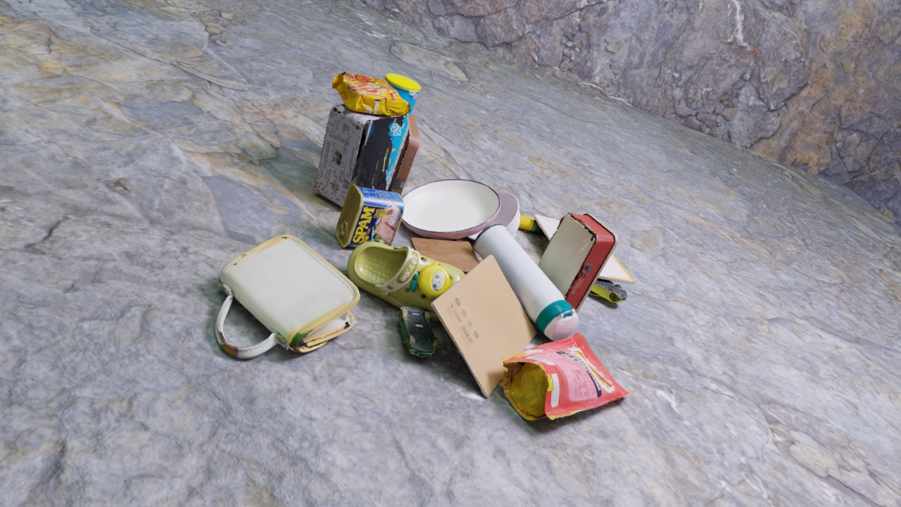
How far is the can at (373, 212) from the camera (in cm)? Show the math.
Edges: (339, 216), (402, 216)
Actual size ≈ 10.2 cm
Size in pixels = 402 − 339 = 63 px
Focal length ≈ 650 px
Depth = focal length × actual size ÷ size in pixels = 650 × 10.2 ÷ 63 = 105.2 cm
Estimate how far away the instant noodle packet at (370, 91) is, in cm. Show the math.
Edges: (333, 87), (408, 103)
Actual size ≈ 13.5 cm
Size in pixels = √((408 − 333)² + (103 − 87)²) = 77 px
Depth = focal length × actual size ÷ size in pixels = 650 × 13.5 ÷ 77 = 114.0 cm
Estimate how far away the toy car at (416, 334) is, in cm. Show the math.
Edges: (407, 306), (426, 357)
Actual size ≈ 7.6 cm
Size in pixels = √((426 − 407)² + (357 − 306)²) = 54 px
Depth = focal length × actual size ÷ size in pixels = 650 × 7.6 ÷ 54 = 91.5 cm
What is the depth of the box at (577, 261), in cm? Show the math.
Edges: (596, 219), (557, 288)
Actual size ≈ 13.3 cm
Size in pixels = √((596 − 557)² + (288 − 219)²) = 79 px
Depth = focal length × actual size ÷ size in pixels = 650 × 13.3 ÷ 79 = 109.4 cm
